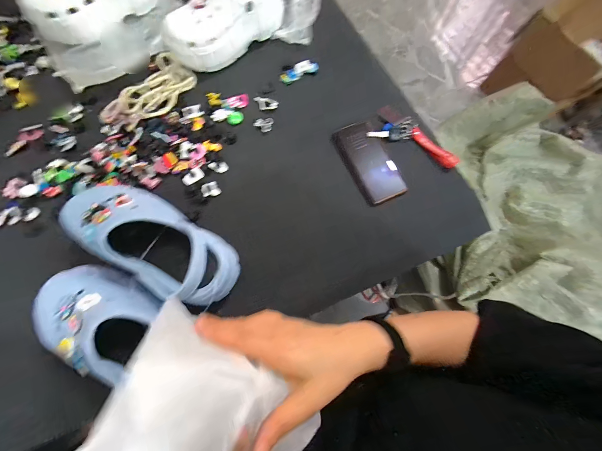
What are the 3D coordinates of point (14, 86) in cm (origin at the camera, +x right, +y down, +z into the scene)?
(-57.9, -28.0, 51.7)

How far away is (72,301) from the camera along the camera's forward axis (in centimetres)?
31.2

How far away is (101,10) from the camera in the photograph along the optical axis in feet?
1.709

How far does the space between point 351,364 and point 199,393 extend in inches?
5.31

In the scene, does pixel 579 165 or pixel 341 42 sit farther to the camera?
pixel 579 165

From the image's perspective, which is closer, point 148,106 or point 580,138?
point 148,106

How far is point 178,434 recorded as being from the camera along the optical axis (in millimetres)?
155

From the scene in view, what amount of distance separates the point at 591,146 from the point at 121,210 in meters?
2.409

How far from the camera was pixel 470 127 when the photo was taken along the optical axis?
726 millimetres

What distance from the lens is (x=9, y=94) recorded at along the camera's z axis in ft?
1.687

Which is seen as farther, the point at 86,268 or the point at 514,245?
the point at 514,245

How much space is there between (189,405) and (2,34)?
866 mm

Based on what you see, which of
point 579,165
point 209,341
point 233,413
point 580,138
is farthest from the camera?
point 580,138

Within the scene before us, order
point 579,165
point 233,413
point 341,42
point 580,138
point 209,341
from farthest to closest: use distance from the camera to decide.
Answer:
point 580,138 → point 579,165 → point 341,42 → point 209,341 → point 233,413

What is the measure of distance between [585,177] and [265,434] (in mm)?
974

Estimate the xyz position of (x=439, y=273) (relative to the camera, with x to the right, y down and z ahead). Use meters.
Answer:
(0.361, 0.125, 0.666)

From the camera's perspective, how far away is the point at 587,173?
2.222 feet

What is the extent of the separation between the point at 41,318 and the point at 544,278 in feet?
2.857

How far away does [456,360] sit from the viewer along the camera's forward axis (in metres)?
0.294

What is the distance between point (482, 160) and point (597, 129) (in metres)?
1.499

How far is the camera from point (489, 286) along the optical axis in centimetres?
55.8

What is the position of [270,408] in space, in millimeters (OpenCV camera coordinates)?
(-25, 151, 211)

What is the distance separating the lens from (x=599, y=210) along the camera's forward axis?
67.7 cm
